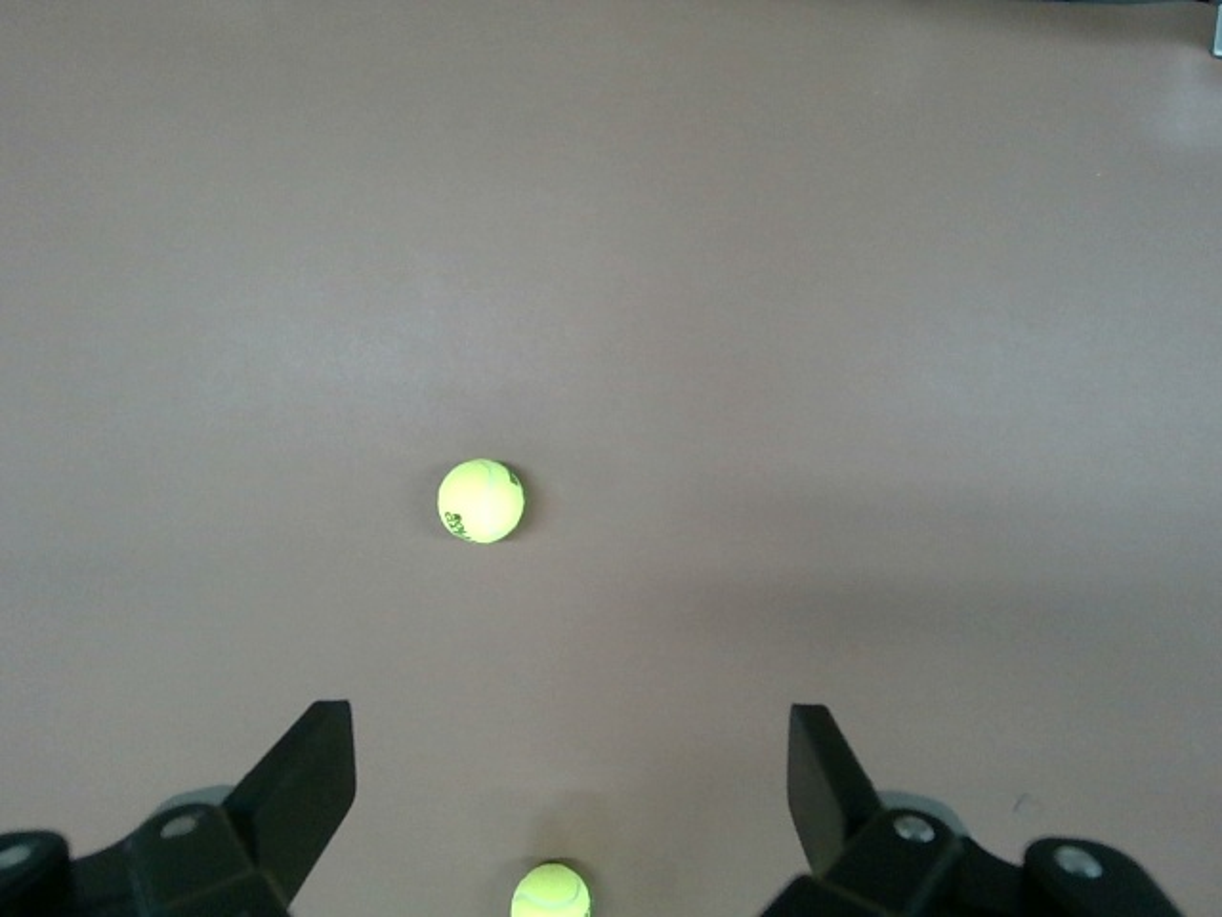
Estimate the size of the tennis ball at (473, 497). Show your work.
True size ~ 6.6 cm
Edge pixels: (440, 487), (520, 513)
Size in the image = sqrt((520 - 440)**2 + (513 - 487)**2) = 84 px
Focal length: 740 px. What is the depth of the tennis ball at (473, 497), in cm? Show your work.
Depth = focal length * true size / size in the image = 740 * 6.6 / 84 = 58.1 cm
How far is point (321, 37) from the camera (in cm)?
60.4
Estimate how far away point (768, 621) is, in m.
0.643
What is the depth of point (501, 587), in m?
0.640
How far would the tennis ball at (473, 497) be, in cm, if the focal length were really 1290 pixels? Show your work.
Depth = focal length * true size / size in the image = 1290 * 6.6 / 84 = 101.4 cm
